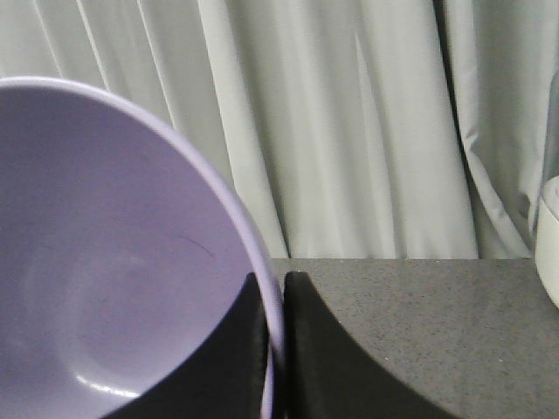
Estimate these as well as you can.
**If I'm looking through this camera, how far away is the surface at (143, 263), in mm?**
around 168 mm

**Relative to the camera, is the surface at (71, 58) nearer than the surface at (307, 378)? (yes/no)**
no

**The surface at (192, 18) vs the surface at (238, 391): is the first one farther from the camera? (yes/no)**
yes

**Estimate how far the surface at (212, 270) lies from the surface at (307, 378) in the physical scene. Use mm.**
around 88 mm

**Distance between the surface at (425, 139) and the surface at (143, 263) please
Use mm.**
around 648 mm

**Which is at less depth: the surface at (425, 139) or the surface at (212, 270)?**
the surface at (212, 270)

**Could you tell me how far apart the surface at (238, 391) and the surface at (192, 18) really are, in mm?**
around 795 mm

